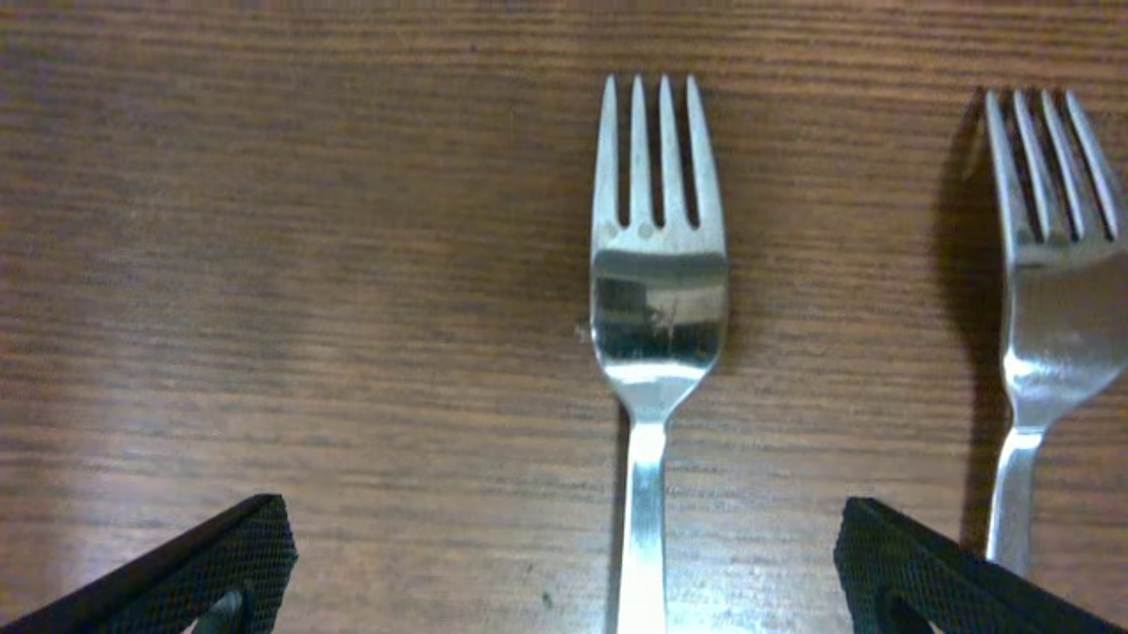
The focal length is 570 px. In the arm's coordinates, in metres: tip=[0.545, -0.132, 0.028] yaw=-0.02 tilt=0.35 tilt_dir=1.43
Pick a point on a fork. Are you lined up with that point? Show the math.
Fork: pixel (660, 265)
Going straight down, the gripper lands at: (552, 458)
Error right in the picture ≈ 0.020 m
Error up in the picture ≈ 0.042 m
Picture right, in the arm's axes = (cos(yaw), sin(yaw)) = (cos(-0.02), sin(-0.02)) = (1.000, -0.020)
Picture up, in the arm's axes = (-sin(yaw), cos(yaw)) = (0.020, 1.000)
Move = error right × picture right + error up × picture up = 0.020 × (1.000, -0.020) + 0.042 × (0.020, 1.000) = (0.021, 0.042) m
Target = tip + move = (0.545, -0.132) + (0.021, 0.042) = (0.566, -0.090) m
Length of the move = √(0.021² + 0.042²) = 0.047 m
Lined up (within 0.02 m)? 0.047 ≥ 0.02, so no
